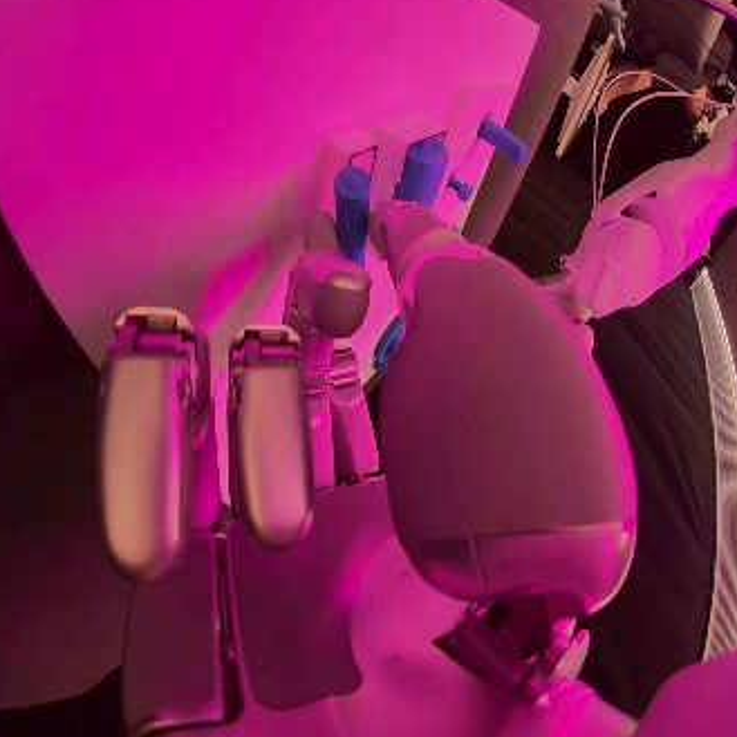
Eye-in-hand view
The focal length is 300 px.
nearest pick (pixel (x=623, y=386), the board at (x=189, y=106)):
board at (x=189, y=106)
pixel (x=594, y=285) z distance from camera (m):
0.281
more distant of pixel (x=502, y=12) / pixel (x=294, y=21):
pixel (x=502, y=12)
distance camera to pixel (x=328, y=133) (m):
0.108
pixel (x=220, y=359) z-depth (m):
0.139
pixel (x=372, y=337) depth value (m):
0.330
